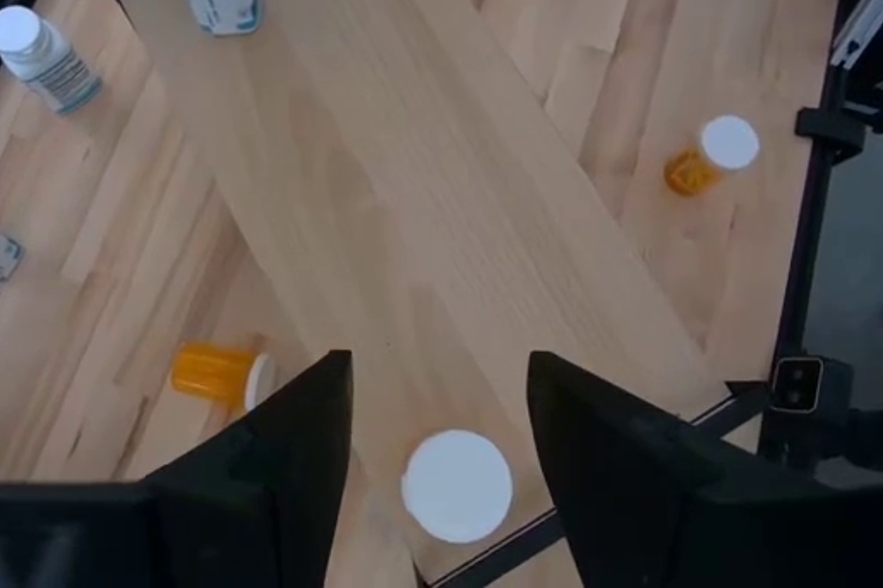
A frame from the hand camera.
Suppose the image is mirrored across its horizontal midline. Is the white bottle at pixel [40, 57] then right or left of centre? Left
Suppose a person claims the white cap at pixel [455, 482] is closer to the lens than the white bottle at pixel [40, 57]. Is that person right or wrong? Right
If the white cap at pixel [455, 482] slid steadily leftward across the picture while the white bottle at pixel [40, 57] stayed put, would their side-to-side gap shrink at first? Yes
If a cord tied at the lens exactly reached the white cap at pixel [455, 482], would it be too short for the white bottle at pixel [40, 57]? Yes
